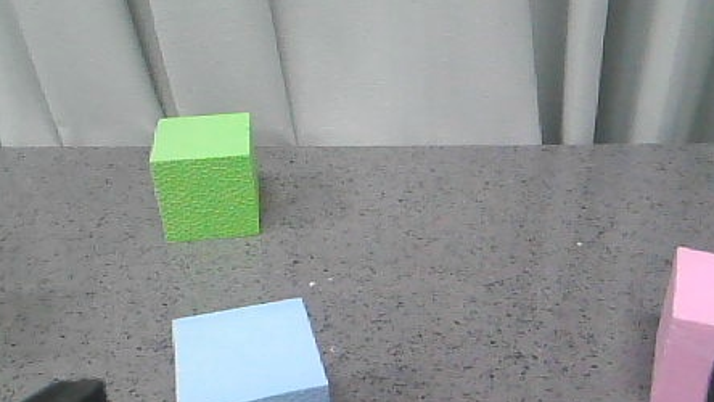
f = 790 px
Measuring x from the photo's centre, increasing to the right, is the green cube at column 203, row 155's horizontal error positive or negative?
negative
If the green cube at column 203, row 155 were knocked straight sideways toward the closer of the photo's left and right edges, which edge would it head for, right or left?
left
